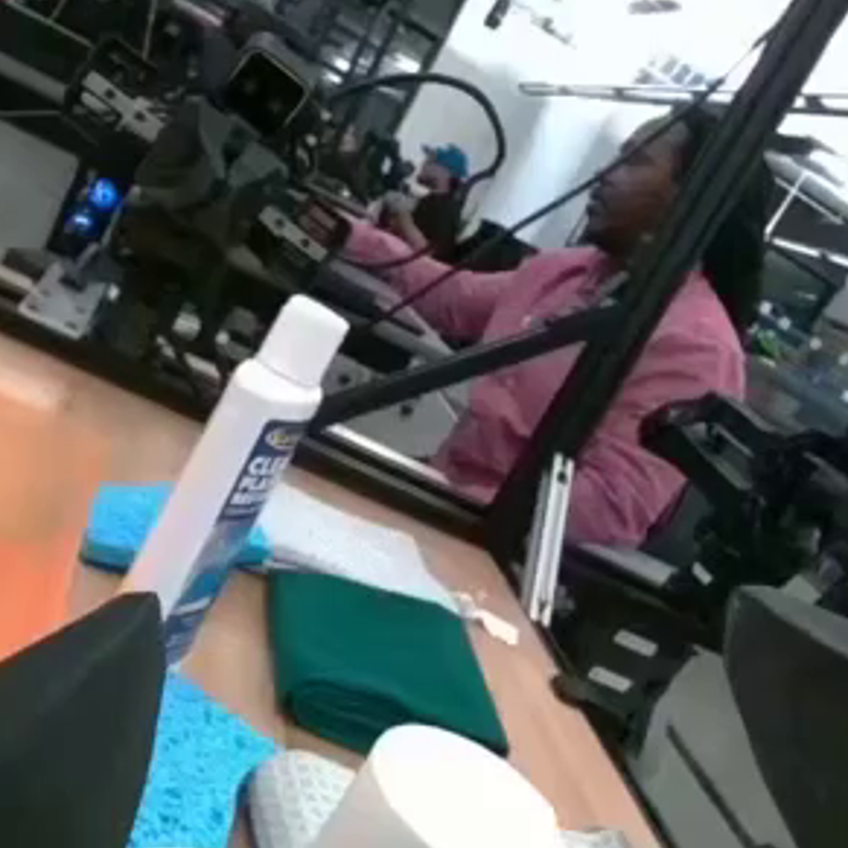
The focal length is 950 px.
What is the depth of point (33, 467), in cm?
44.6
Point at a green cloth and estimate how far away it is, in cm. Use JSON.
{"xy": [374, 651], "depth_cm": 48.5}
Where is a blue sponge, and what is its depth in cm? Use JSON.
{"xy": [126, 505], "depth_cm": 53.4}
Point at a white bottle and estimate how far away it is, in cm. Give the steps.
Location: (249, 435)
Endpoints: (189, 456), (267, 496)
Apparent size = √((267 - 189)² + (496 - 456)²) = 88 px
True size ≈ 3.4 cm
Depth = focal length × true size / apparent size = 950 × 3.4 / 88 = 36.7 cm
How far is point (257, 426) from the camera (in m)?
0.359
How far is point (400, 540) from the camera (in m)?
0.684
